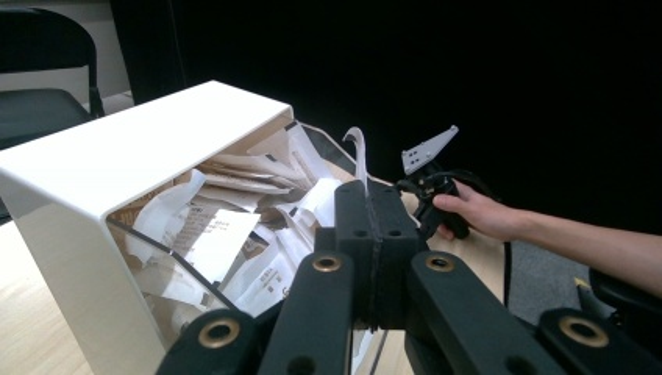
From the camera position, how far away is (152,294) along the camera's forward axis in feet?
0.47

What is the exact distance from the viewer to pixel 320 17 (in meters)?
0.77

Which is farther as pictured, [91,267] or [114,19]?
[114,19]

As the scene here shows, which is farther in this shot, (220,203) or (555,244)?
(555,244)

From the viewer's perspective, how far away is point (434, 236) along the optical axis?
527 mm

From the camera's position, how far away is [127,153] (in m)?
0.15

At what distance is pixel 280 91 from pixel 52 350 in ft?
2.54

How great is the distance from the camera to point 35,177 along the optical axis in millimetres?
129

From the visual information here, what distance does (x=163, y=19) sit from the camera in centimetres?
125.8

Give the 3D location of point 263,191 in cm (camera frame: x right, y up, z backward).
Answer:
(-4.1, -0.2, -20.2)

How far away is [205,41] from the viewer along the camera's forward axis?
114.2cm

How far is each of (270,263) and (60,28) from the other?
42.24 inches

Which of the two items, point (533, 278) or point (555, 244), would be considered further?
point (533, 278)

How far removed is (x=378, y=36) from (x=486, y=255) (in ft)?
1.56

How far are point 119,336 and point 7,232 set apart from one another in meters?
0.37

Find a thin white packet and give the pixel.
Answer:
(359, 153)

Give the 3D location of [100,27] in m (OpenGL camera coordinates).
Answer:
(-0.982, 0.683, -1.431)

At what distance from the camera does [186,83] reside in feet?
4.54
